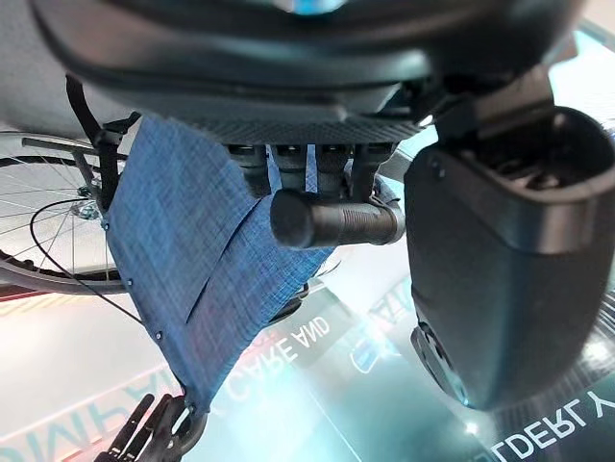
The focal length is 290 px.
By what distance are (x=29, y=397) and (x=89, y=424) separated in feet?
0.555

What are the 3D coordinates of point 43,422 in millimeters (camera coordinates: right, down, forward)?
(-728, 479, 752)

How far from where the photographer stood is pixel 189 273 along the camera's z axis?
1.329ft

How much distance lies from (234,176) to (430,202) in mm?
306

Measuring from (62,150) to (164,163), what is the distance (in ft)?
1.408

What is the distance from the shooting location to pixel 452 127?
61 mm

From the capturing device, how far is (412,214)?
0.257 ft

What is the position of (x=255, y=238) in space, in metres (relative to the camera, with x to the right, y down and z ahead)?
(-0.075, -0.002, 0.327)

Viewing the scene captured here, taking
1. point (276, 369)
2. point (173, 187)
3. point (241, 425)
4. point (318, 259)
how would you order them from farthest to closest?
point (276, 369)
point (241, 425)
point (173, 187)
point (318, 259)

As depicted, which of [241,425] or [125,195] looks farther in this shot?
[241,425]

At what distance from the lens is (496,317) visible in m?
0.059

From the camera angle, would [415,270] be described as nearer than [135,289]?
Yes

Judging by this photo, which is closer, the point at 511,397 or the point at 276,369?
the point at 511,397

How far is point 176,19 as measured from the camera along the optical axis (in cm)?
4.2

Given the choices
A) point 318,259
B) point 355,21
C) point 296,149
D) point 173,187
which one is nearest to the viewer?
point 355,21

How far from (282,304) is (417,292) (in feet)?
0.774

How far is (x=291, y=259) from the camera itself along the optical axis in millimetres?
295

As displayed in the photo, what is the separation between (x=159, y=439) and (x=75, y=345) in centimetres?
79.6

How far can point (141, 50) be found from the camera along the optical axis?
0.045 m

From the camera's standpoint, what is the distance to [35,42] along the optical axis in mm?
529

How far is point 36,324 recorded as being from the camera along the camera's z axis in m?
0.896

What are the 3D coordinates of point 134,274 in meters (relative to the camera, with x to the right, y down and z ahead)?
(-0.320, 0.060, 0.500)

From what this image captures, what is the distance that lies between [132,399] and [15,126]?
79.1 cm
